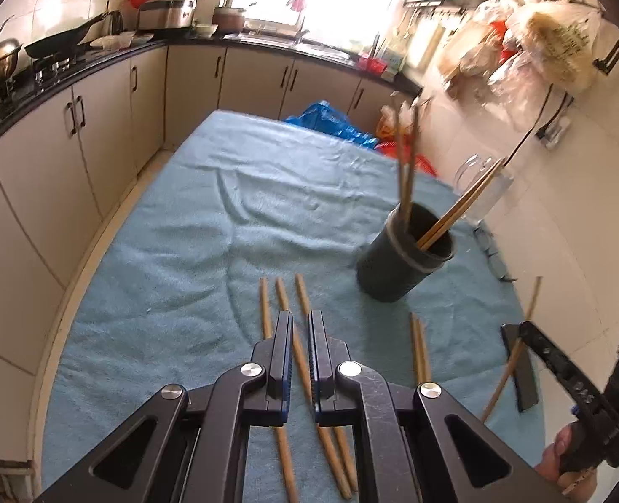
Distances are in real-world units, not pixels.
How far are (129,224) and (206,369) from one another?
0.195 m

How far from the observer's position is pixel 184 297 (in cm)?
23.2

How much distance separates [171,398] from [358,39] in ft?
6.730

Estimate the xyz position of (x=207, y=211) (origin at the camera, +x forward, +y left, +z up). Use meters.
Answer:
(0.308, 0.129, 0.051)

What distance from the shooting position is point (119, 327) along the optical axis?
186 mm

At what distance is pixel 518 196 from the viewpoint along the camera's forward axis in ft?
1.859

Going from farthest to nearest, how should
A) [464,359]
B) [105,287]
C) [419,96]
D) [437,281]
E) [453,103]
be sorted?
[419,96], [453,103], [437,281], [464,359], [105,287]

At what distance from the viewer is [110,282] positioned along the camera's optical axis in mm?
207

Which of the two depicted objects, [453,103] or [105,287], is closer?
[105,287]

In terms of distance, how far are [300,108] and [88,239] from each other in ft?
4.214

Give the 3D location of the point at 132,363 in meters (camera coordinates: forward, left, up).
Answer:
(0.173, 0.155, -0.099)

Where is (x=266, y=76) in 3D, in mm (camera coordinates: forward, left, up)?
(1143, 224, 938)

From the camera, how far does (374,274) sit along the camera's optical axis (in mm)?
289

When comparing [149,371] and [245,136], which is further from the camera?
[245,136]

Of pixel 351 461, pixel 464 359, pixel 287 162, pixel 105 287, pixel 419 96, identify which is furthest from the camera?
pixel 419 96

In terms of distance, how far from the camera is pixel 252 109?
1.294 m

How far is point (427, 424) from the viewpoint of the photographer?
0.174 feet

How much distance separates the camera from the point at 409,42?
1207 mm

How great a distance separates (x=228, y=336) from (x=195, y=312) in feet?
0.131

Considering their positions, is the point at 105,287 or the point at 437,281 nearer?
the point at 105,287

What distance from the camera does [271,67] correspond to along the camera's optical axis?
1107 mm

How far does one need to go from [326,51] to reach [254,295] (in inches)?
63.56

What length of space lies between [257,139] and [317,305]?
1.121 feet
